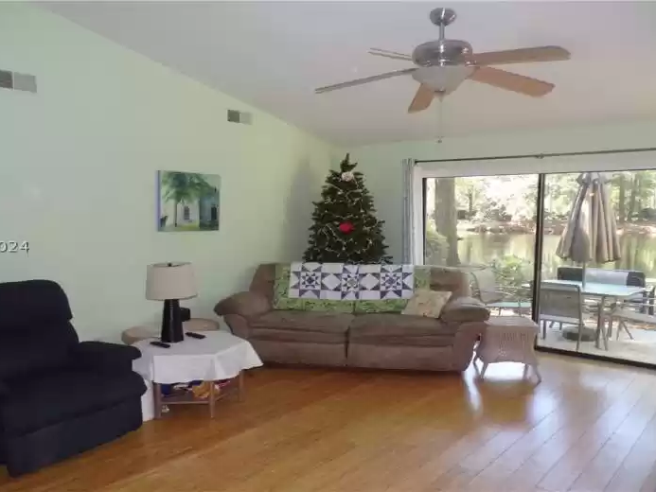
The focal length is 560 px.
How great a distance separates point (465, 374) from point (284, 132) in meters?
3.18

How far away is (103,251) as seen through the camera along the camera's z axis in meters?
4.56

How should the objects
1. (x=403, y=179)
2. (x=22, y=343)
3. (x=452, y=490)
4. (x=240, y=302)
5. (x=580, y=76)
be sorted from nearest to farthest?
(x=452, y=490) → (x=22, y=343) → (x=580, y=76) → (x=240, y=302) → (x=403, y=179)

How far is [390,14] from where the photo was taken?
3529 mm

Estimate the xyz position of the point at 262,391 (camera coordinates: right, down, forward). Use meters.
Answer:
(-0.53, 1.17, 4.50)

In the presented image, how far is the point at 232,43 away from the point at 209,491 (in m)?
3.18

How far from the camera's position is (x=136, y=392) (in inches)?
140

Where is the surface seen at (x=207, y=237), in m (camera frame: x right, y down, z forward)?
(-1.17, -0.08, 5.43)

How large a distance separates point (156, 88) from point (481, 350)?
11.9 ft

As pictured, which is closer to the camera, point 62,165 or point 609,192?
point 62,165

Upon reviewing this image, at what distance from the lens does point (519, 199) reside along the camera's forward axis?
19.7 feet

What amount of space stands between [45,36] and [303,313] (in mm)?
3069

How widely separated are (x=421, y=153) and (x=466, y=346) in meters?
2.51

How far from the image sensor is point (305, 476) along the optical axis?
3.10m

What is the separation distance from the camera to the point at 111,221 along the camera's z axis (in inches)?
181

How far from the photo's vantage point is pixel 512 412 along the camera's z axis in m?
4.05

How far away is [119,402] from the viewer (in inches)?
137

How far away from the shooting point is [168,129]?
4998 mm

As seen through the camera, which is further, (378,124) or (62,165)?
(378,124)

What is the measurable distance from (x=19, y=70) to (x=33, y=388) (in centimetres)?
228

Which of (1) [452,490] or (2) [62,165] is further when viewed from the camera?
(2) [62,165]

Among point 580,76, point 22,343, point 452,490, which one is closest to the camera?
point 452,490

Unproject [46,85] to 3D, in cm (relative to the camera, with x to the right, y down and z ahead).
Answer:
(-209, -120, 412)
